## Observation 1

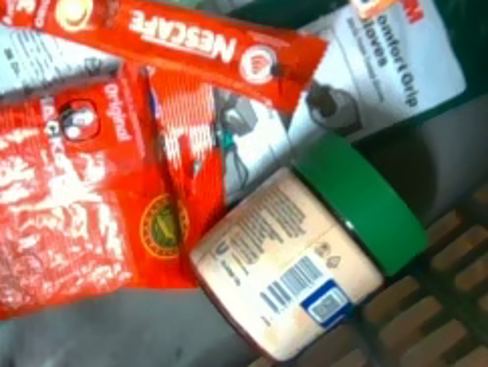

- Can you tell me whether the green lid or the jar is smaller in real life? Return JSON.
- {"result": "green lid"}
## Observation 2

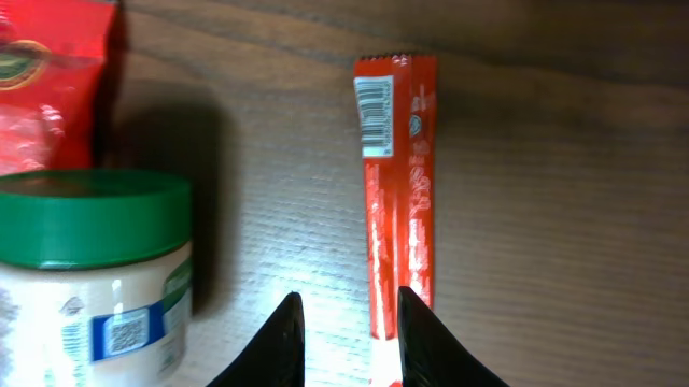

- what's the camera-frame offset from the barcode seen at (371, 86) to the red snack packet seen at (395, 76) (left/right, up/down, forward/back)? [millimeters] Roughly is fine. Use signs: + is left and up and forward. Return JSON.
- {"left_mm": -9, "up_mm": 3, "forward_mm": -2}
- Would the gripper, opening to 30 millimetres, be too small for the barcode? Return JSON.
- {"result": false}
